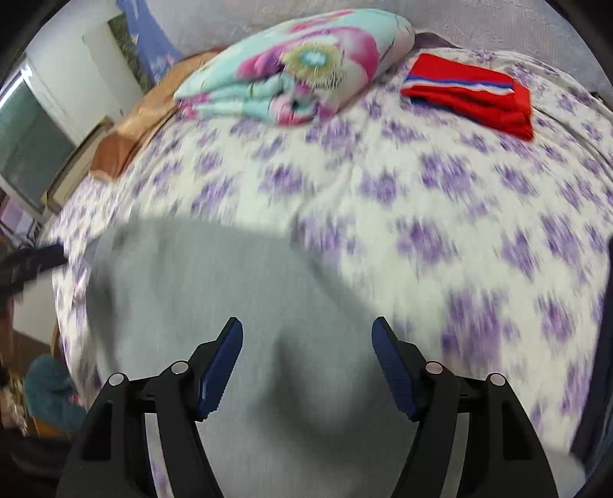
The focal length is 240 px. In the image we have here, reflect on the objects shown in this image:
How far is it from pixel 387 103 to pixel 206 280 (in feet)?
1.156

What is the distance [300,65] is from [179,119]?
1.303ft

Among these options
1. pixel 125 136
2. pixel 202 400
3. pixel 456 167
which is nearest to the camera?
pixel 202 400

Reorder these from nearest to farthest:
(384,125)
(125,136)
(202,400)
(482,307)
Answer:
(202,400), (482,307), (384,125), (125,136)

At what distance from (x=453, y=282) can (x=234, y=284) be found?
18.1 centimetres

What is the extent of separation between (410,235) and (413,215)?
23 millimetres

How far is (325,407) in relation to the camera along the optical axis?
0.455 ft

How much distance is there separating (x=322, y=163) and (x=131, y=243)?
0.243 metres

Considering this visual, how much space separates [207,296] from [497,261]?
0.850 ft

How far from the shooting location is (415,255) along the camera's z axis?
189 mm

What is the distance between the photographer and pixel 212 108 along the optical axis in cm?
37.6

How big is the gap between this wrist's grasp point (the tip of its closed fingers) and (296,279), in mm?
52

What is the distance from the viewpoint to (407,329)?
0.542ft

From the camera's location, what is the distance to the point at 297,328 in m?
0.161

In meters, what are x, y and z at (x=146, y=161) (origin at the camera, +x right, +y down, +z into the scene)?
(-0.343, -0.210, 0.385)

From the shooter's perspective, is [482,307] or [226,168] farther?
[226,168]

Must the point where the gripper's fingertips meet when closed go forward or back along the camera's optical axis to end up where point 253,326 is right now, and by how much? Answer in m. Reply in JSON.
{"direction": "forward", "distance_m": 0.038}

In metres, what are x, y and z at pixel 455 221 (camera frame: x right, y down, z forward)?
(0.141, -0.038, 0.192)

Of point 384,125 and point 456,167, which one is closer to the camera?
point 456,167

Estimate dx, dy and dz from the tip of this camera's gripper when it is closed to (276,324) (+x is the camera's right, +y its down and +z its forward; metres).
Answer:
(-0.024, 0.009, 0.036)

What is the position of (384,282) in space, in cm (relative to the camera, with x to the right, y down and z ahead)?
(6.3, 1.8, 18.7)

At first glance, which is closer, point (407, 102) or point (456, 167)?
point (456, 167)

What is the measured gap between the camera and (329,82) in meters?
0.237

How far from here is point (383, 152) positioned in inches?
9.82

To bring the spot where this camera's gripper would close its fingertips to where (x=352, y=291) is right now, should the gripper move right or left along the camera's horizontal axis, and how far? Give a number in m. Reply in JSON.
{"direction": "right", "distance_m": 0.035}

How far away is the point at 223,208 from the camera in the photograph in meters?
0.254

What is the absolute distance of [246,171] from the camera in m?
0.276
